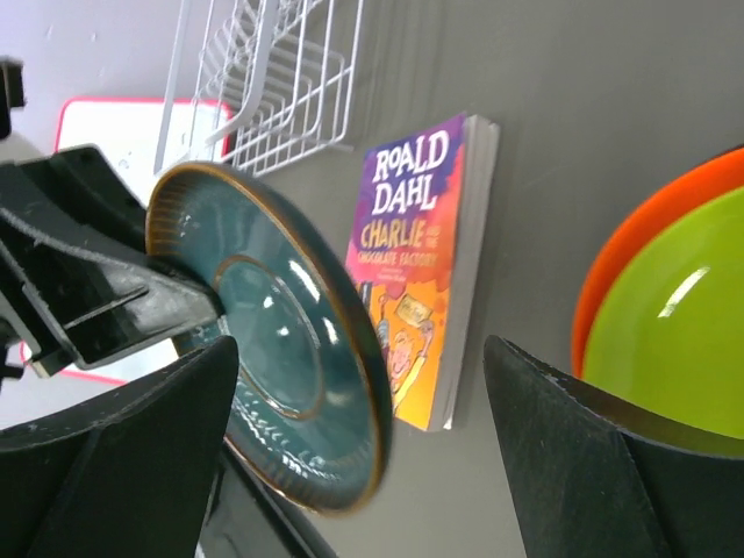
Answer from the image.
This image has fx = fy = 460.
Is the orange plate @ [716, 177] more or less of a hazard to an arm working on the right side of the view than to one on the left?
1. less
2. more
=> 2
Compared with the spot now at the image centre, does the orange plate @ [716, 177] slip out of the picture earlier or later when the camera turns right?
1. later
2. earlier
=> 1
